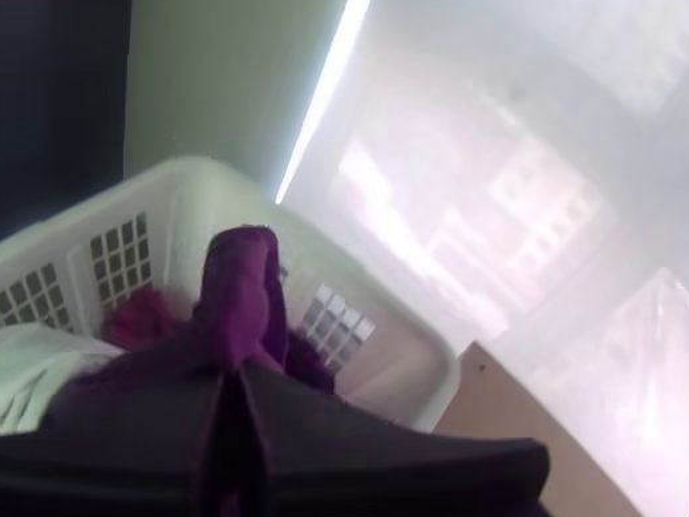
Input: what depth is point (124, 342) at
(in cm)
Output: 53.7 cm from the camera.
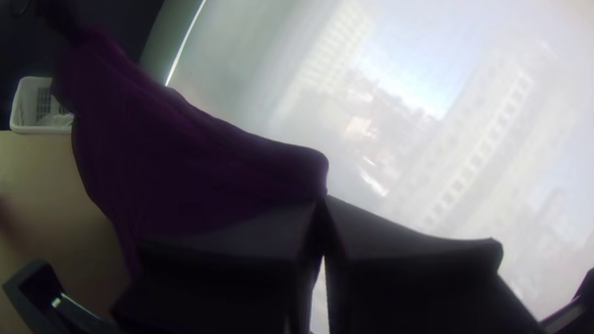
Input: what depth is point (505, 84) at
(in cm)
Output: 43.8 cm from the camera.
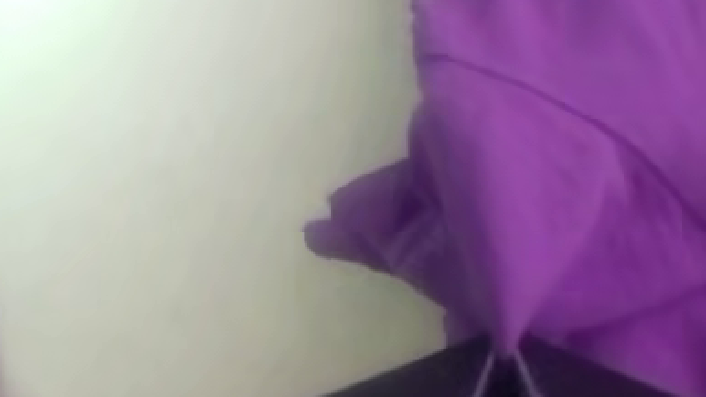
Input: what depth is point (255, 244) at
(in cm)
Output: 18.5 cm from the camera.
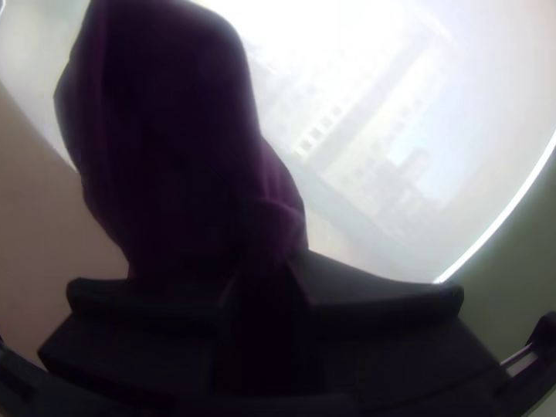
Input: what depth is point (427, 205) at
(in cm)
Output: 57.3 cm from the camera.
